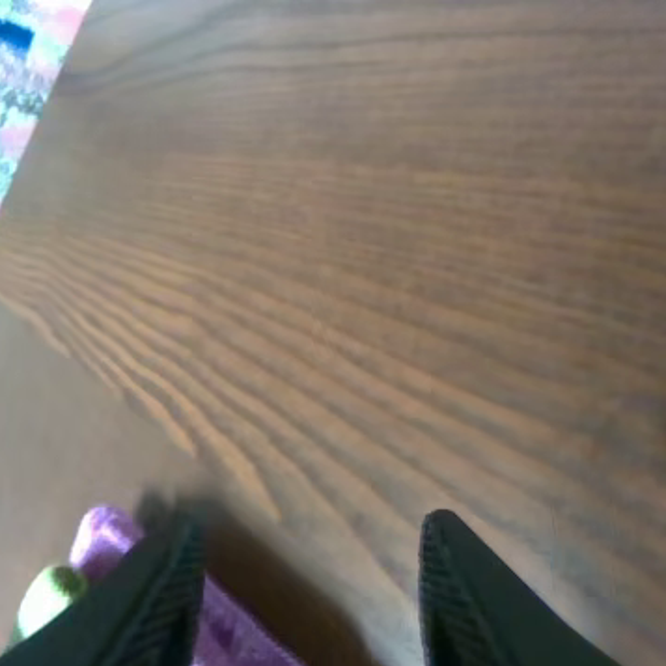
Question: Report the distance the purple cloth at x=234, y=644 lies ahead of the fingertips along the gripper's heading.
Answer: Still 73 millimetres.

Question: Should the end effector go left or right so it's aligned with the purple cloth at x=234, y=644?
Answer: Left, judging by the image.

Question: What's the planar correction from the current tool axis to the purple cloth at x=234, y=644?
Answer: The gripper should go 25 millimetres to the left and 113 millimetres down.

